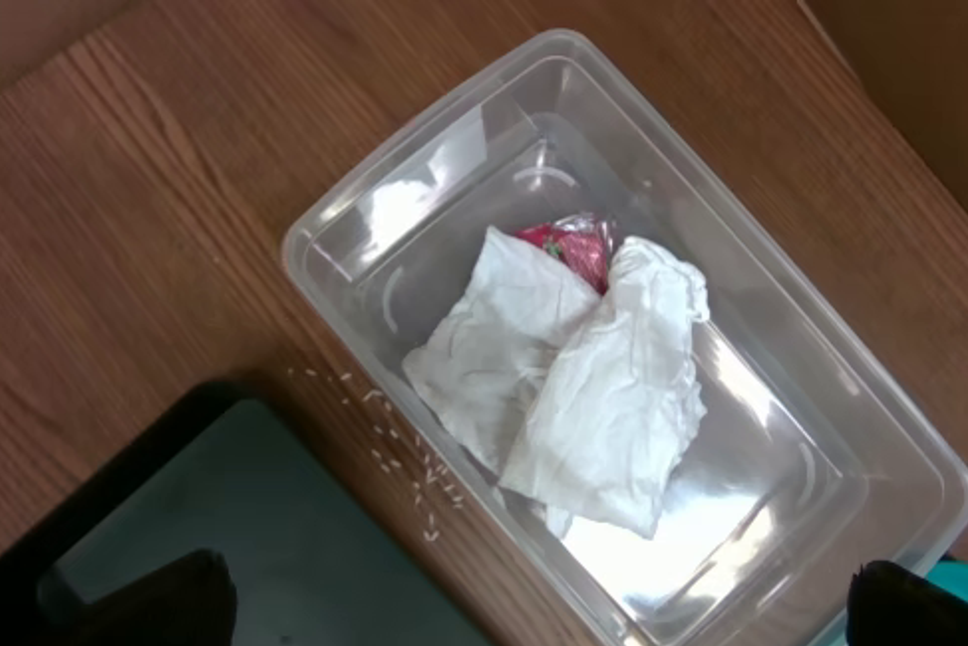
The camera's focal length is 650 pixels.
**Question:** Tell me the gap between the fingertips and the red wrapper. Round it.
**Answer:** approximately 0.31 m

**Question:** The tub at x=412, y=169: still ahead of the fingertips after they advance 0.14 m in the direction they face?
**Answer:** yes

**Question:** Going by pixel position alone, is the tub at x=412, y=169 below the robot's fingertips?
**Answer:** no

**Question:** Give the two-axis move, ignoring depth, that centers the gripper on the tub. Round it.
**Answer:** left: 0.07 m / up: 0.02 m

